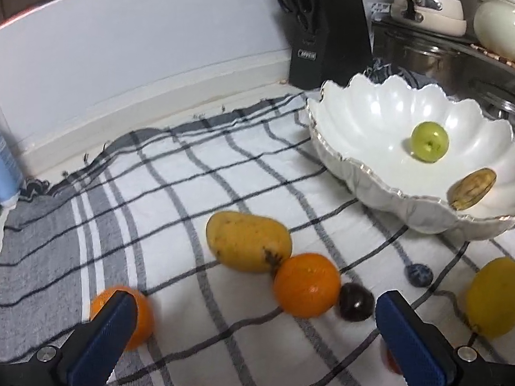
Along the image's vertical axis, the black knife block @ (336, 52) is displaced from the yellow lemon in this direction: up.
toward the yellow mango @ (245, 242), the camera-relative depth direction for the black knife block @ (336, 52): closer
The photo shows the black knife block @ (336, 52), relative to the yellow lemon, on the left.
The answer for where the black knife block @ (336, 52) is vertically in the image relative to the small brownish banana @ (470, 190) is up.
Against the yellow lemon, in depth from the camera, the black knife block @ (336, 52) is farther.
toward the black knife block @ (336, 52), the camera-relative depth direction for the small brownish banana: farther
